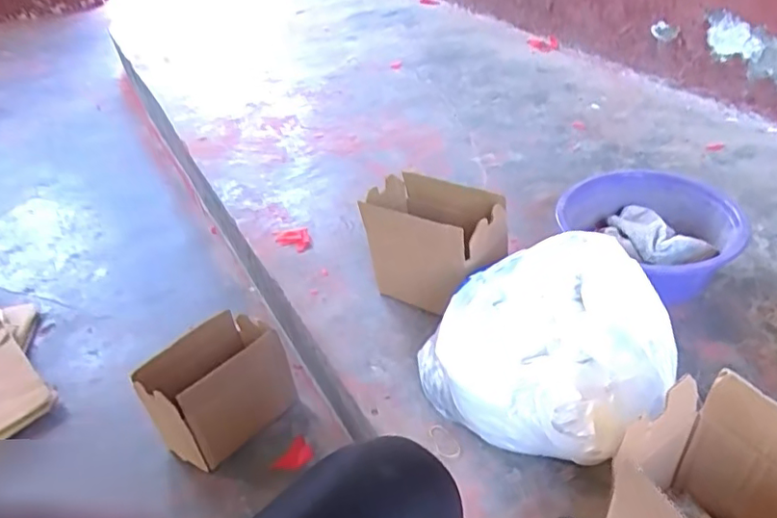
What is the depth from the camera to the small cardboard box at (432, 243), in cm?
91.4
